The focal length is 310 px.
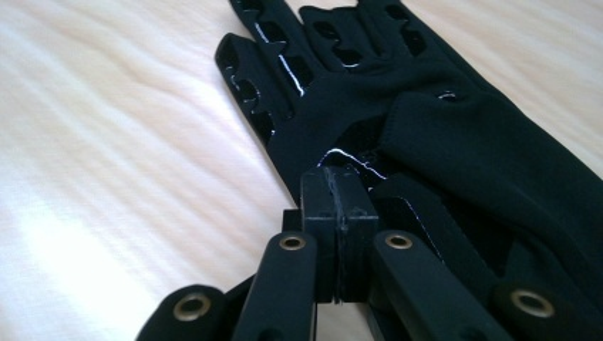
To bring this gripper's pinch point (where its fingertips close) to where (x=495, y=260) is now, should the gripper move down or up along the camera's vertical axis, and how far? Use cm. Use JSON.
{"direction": "down", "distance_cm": 2.1}

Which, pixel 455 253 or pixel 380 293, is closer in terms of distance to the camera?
pixel 380 293

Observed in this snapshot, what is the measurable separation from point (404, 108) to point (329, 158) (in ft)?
0.11

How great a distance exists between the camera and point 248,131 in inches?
5.04

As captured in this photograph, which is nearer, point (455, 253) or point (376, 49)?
point (455, 253)

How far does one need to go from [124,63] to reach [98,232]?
80mm

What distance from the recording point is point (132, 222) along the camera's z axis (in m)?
0.11

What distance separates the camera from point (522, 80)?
0.479ft

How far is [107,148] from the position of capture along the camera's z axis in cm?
12.6

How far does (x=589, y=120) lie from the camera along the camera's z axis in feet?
0.45

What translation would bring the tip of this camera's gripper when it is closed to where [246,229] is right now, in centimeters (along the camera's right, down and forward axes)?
(-2.9, 1.5, 0.2)

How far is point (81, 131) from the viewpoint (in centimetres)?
12.9

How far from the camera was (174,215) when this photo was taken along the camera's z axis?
11.5cm

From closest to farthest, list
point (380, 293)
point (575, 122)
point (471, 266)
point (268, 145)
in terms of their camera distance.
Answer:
point (380, 293)
point (471, 266)
point (268, 145)
point (575, 122)

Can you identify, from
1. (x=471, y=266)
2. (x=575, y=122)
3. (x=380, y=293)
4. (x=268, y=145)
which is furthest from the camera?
(x=575, y=122)

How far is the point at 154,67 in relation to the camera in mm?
144

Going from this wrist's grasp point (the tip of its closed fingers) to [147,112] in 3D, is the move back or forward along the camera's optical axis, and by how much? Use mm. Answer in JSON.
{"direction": "forward", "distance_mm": 21}

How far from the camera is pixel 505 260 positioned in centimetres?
9.3

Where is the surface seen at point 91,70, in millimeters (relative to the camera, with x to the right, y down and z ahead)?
(-97, -46, 142)

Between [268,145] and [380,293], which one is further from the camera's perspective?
[268,145]

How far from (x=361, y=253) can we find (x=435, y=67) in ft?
0.30

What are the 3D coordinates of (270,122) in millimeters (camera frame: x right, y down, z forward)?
(-11, -17, 114)

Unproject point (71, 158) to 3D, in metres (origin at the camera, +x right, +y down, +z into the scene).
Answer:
(-0.092, -0.005, 0.123)

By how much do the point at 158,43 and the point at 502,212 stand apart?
0.529 feet

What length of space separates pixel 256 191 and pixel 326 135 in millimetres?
34

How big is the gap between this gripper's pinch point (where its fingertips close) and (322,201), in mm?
31

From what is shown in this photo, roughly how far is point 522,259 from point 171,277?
0.373ft
